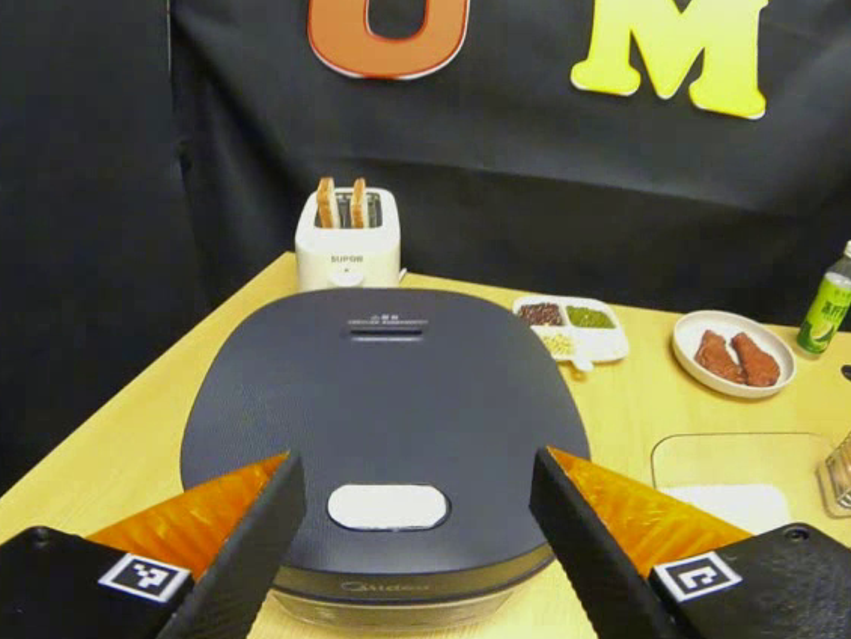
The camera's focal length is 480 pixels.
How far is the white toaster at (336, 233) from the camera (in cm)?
54.5
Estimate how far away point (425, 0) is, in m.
0.68
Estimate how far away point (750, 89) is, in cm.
63.8
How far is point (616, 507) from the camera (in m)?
0.10
